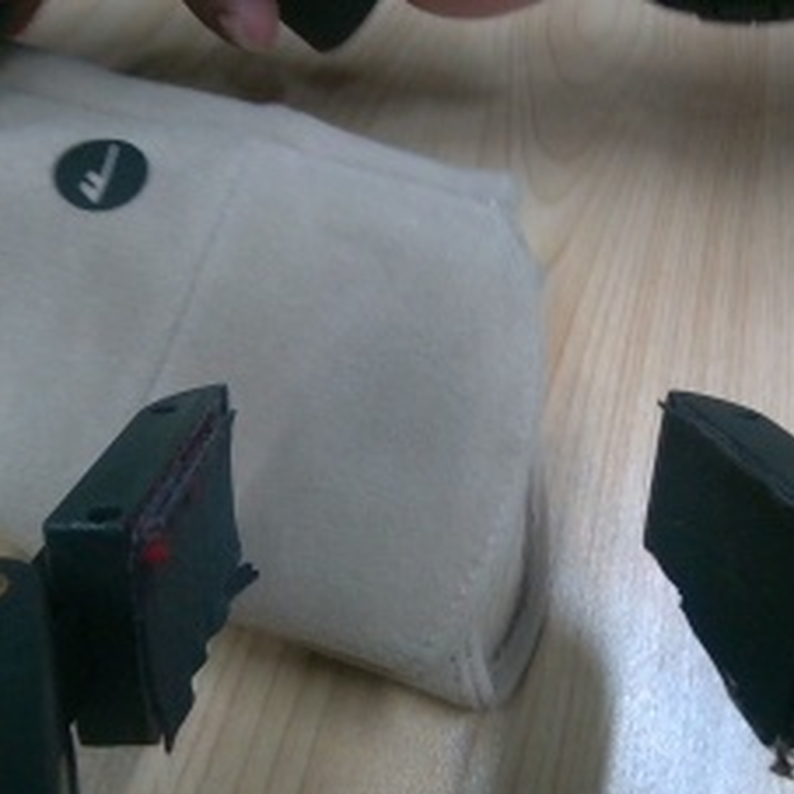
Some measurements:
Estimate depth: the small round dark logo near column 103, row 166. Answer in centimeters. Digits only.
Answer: 12.1
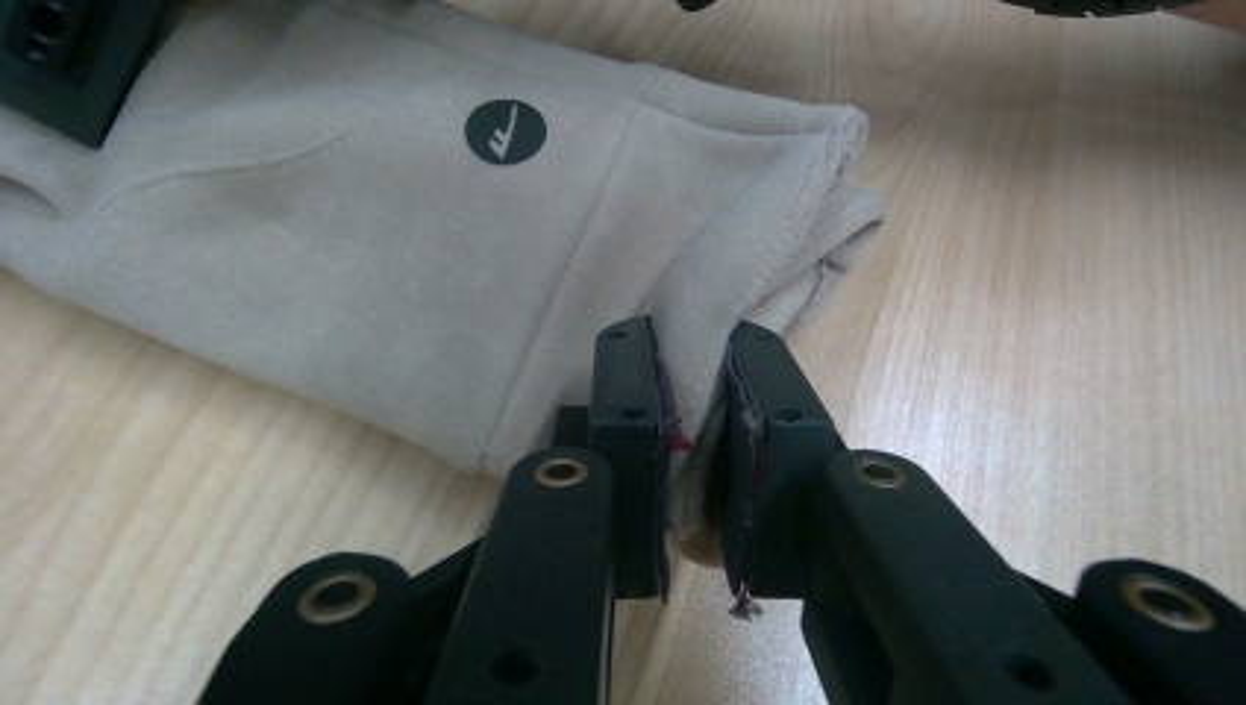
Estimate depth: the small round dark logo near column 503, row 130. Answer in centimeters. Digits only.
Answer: 13.7
